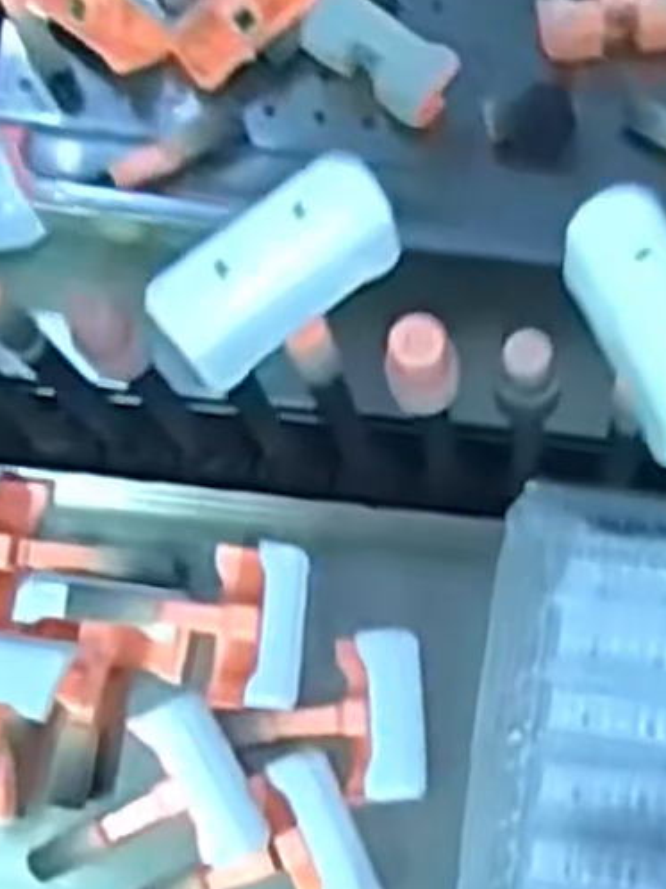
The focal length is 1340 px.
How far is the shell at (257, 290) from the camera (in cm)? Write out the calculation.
Opposite edges: (170, 351), (384, 191)
Real span: about 8.1 cm
Span in pixels = sqrt((384 - 170)^2 + (351 - 191)^2) = 267 px
Distance = focal length * real span / span in pixels = 1340 * 8.1 / 267 = 40.7 cm
